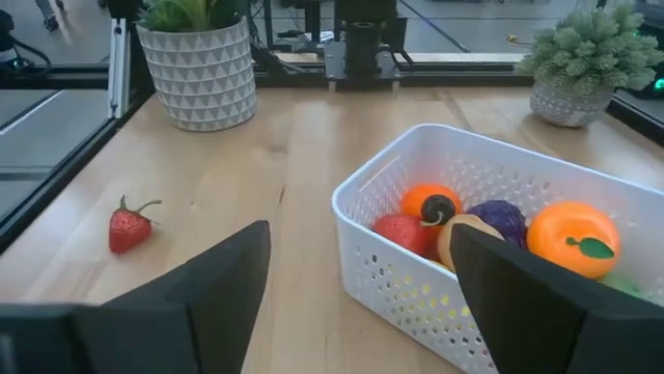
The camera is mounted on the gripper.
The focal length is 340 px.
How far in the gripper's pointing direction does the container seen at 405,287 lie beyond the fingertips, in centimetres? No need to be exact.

around 7 centimetres

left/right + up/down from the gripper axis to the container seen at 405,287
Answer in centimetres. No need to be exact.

right 3 centimetres, down 7 centimetres

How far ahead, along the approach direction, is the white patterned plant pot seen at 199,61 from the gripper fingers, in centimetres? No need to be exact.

around 32 centimetres

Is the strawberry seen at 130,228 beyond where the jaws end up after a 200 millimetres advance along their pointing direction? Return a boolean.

false

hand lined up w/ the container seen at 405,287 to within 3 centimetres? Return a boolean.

false

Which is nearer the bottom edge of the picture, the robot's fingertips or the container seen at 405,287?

the container seen at 405,287

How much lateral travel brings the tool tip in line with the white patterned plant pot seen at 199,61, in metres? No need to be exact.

left 0.17 metres

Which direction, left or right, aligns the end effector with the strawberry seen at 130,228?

left

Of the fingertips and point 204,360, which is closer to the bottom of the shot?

point 204,360

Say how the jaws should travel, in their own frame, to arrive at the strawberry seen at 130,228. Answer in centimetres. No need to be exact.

left 18 centimetres, down 8 centimetres, forward 15 centimetres

